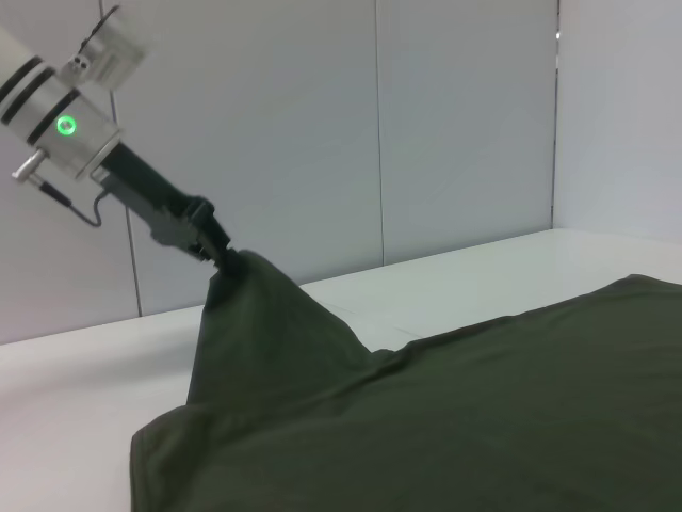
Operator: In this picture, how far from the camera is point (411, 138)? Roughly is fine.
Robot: 40 inches
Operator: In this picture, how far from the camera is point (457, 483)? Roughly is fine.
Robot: 16 inches
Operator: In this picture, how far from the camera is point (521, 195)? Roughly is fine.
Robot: 47 inches
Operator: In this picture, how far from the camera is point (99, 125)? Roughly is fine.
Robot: 22 inches
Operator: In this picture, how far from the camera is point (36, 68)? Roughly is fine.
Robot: 21 inches
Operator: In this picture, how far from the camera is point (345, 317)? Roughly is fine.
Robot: 30 inches
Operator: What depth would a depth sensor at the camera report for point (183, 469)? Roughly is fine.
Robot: 17 inches
